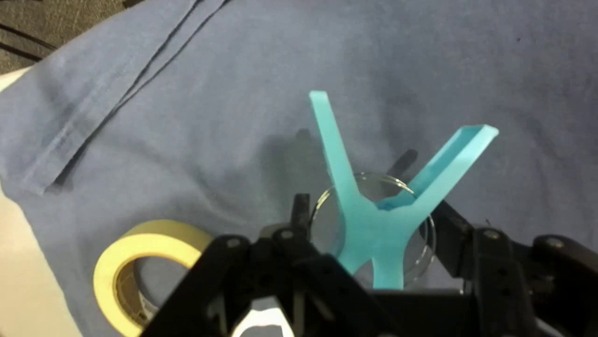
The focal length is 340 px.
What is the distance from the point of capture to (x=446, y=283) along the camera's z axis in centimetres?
26.6

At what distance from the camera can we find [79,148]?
0.264 metres

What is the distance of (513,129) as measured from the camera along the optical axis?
22.2 cm

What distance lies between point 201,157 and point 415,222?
0.541 feet

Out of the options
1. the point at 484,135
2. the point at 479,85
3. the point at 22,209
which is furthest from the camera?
the point at 22,209

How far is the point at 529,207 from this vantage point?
0.782 feet

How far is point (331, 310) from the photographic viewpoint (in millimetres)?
82

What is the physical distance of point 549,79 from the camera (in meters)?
0.207

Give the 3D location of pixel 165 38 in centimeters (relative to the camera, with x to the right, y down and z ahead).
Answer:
(-8.9, -8.7, 22.6)

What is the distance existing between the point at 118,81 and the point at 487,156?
25.7 centimetres

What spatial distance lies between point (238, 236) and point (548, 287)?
0.105 metres

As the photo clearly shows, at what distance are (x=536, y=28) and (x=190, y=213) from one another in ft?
0.859

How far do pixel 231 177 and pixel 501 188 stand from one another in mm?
191

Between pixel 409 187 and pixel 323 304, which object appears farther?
pixel 409 187

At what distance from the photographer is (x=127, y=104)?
0.248m

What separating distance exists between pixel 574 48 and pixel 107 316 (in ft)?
1.268

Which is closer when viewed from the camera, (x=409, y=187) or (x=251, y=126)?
(x=409, y=187)

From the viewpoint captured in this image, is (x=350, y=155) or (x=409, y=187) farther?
(x=350, y=155)

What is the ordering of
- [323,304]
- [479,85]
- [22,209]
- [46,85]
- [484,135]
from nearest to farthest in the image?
[323,304] → [484,135] → [479,85] → [46,85] → [22,209]

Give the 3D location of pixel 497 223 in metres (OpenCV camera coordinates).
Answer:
(0.141, 0.038, 0.245)

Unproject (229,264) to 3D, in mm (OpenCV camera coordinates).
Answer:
(-22, 29, 105)

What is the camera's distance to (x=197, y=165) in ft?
0.842

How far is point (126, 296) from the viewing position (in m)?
0.292
